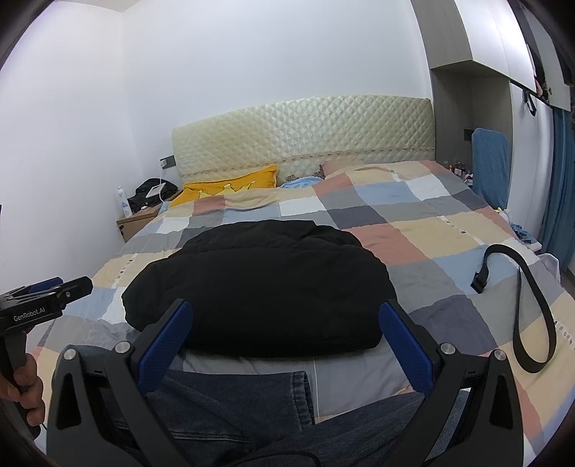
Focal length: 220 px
Question: Quick check: how far is point x=216, y=340 from point x=323, y=67?
[A] 1.450 meters
[B] 0.678 meters
Answer: [A]

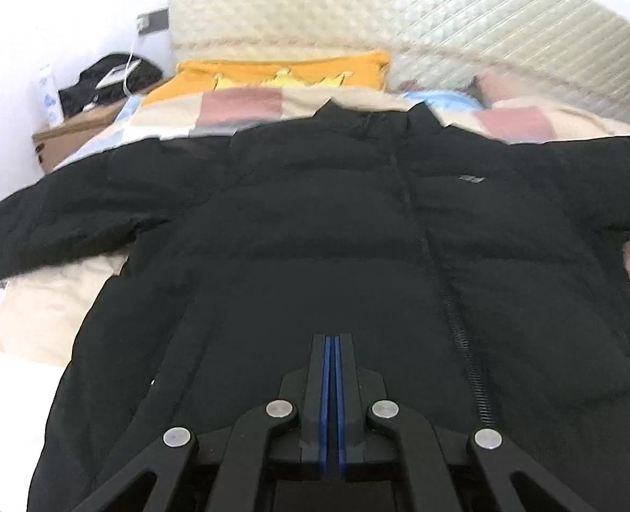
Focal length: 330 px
Question: Quick check: how far is point x=343, y=124 from point x=424, y=6?
[A] 1.973 meters
[B] 0.330 meters
[C] 1.087 meters
[D] 0.599 meters
Answer: [D]

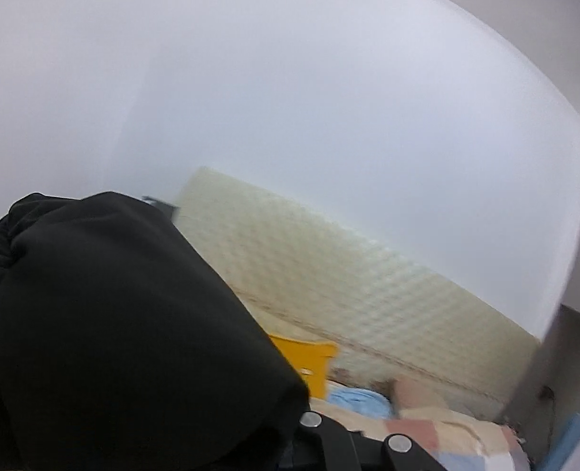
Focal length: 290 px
Question: Quick check: how far is point x=187, y=237 from point x=204, y=98?
[A] 4.516 meters
[B] 2.277 meters
[C] 0.579 meters
[D] 1.148 meters
Answer: [C]

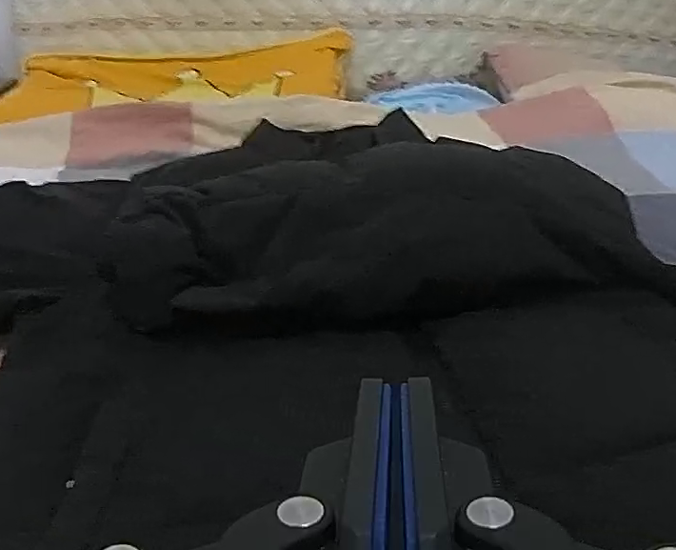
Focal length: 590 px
Question: Quick check: how far is point x=70, y=216 from point x=673, y=302?
[A] 0.288 meters
[B] 0.526 meters
[C] 1.755 meters
[D] 0.961 meters
Answer: [B]

